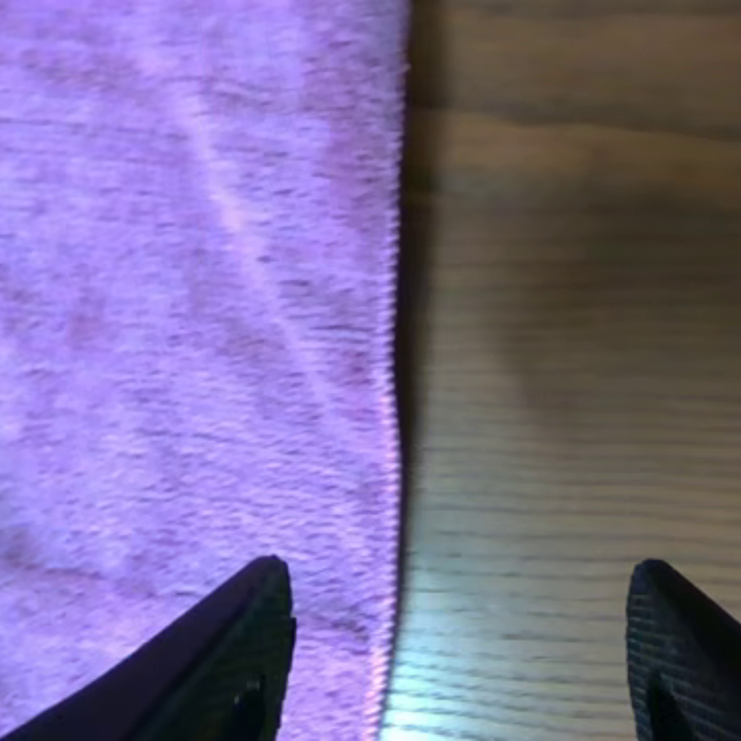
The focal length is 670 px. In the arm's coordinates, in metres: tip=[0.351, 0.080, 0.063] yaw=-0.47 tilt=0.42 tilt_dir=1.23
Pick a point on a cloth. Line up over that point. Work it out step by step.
Cloth: pixel (101, 167)
Where the gripper would land: (472, 501)
Offset right in the image: about -0.096 m
Offset up in the image: about 0.085 m
Image right, in the arm's axes = (cos(yaw), sin(yaw)) = (cos(-0.47), sin(-0.47)) = (0.892, -0.453)
Image up, in the arm's axes = (-sin(yaw), cos(yaw)) = (0.453, 0.892)
Move = offset right * image right + offset up * image up = -0.096 * (0.892, -0.453) + 0.085 * (0.453, 0.892) = (-0.047, 0.119) m
New position = tip + move = (0.351, 0.080) + (-0.047, 0.119) = (0.304, 0.199) m
Length of the move = sqrt((-0.047)^2 + 0.119^2) = 0.128 m
Lined up before moving (within 0.02 m)? 0.128 >= 0.02, so no
